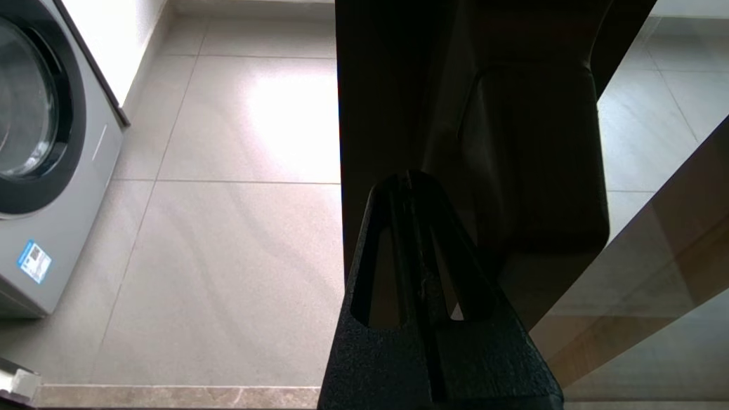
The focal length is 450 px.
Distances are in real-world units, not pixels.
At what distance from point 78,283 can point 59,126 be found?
42.6 centimetres

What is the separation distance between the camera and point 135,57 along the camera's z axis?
153.2cm

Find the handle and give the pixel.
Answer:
[533, 158]

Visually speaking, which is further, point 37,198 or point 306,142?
point 306,142

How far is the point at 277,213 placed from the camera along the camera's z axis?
1325 mm

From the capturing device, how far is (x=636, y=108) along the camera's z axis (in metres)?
1.592

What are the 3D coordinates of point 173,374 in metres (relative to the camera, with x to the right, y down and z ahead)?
(-0.470, 0.417, 1.119)

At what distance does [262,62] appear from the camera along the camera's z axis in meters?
1.630

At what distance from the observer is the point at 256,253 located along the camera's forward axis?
1.264 m

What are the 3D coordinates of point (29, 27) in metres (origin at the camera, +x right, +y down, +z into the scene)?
(-0.711, -0.378, 0.960)

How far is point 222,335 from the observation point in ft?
3.795

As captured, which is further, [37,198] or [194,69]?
[194,69]

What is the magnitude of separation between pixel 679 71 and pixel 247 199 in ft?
5.496

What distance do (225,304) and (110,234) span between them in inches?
16.14

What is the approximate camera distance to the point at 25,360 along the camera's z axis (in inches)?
45.19

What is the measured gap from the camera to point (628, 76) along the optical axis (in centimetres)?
167.4

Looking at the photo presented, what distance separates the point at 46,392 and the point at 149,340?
0.850 feet

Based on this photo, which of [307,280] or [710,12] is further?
[710,12]
